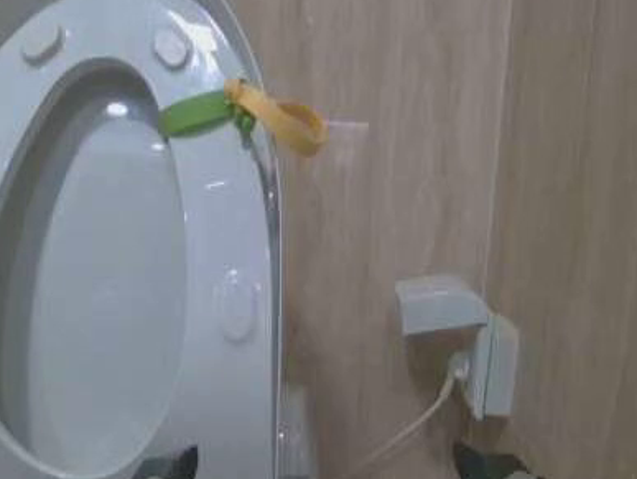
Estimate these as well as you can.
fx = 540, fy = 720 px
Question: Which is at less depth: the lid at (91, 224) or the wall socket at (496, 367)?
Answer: Going with the lid.

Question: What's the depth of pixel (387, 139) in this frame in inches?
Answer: Roughly 32.2 inches.

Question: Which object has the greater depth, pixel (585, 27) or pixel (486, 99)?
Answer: I think pixel (486, 99).

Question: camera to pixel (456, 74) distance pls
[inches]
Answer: Approximately 31.9 inches.

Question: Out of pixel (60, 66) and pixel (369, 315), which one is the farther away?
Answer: Pixel (369, 315) is more distant.

